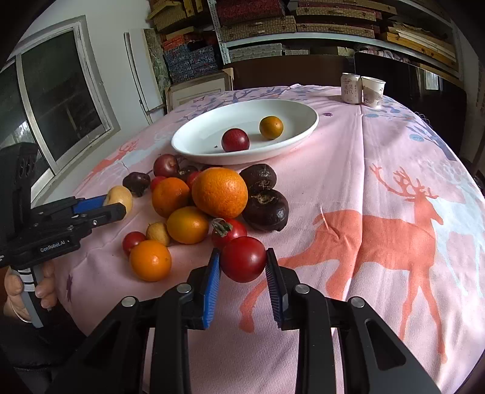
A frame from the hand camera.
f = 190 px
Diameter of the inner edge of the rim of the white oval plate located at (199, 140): 9.8 inches
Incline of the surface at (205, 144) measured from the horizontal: 2 deg
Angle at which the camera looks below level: 41 deg
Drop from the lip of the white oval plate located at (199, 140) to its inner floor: 1.2 inches
